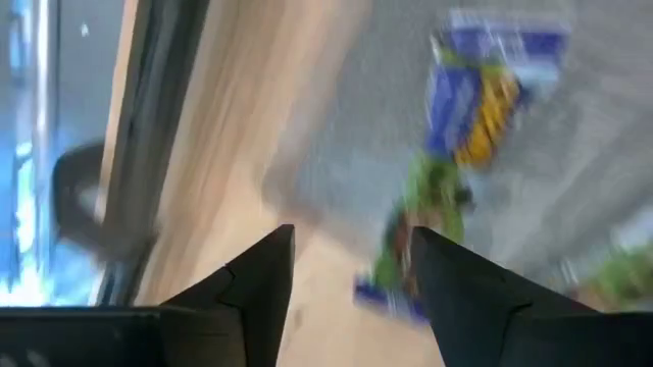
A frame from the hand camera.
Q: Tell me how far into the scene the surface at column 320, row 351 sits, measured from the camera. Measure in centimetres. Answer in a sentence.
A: The estimated depth of the surface at column 320, row 351 from the camera is 20.4 cm.
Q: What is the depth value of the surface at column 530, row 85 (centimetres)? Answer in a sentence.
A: The surface at column 530, row 85 is at a depth of 12.5 cm.
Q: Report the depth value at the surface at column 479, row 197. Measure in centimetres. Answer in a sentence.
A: The surface at column 479, row 197 has a depth from the camera of 14.4 cm.
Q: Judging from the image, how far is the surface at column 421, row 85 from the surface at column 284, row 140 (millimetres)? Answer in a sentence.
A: The distance separating the surface at column 421, row 85 and the surface at column 284, row 140 is roughly 69 mm.
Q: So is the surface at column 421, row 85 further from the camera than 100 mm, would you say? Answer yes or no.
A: yes
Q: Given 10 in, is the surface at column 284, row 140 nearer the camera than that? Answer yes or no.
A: yes
